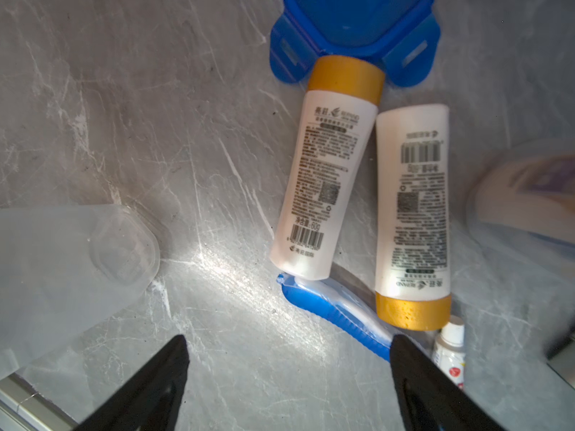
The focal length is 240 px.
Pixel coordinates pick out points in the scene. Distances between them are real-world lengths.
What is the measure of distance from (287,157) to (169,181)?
89 mm

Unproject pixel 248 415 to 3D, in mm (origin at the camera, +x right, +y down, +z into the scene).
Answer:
(-31, 150, 198)

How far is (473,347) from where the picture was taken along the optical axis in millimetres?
163

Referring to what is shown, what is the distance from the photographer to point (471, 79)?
0.460 ft

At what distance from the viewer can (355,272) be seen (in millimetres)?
168

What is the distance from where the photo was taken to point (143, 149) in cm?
17.8

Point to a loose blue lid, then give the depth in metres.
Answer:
[354, 29], 0.135 metres

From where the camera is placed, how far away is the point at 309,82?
142mm

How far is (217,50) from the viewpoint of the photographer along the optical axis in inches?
6.29

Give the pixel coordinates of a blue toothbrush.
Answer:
(340, 316)

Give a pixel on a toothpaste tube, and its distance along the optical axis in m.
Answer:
(450,355), 0.148 m

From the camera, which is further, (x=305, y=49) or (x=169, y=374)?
(x=305, y=49)

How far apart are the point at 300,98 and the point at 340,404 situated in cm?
20.8

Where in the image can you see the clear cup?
(45, 260)

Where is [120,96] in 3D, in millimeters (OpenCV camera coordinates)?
(-121, -81, 175)

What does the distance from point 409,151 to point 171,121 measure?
0.157 m

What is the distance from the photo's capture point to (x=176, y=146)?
17.4cm

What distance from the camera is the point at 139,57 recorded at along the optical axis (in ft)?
0.552

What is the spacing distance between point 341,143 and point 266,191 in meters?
0.061

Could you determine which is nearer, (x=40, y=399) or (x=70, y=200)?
(x=70, y=200)
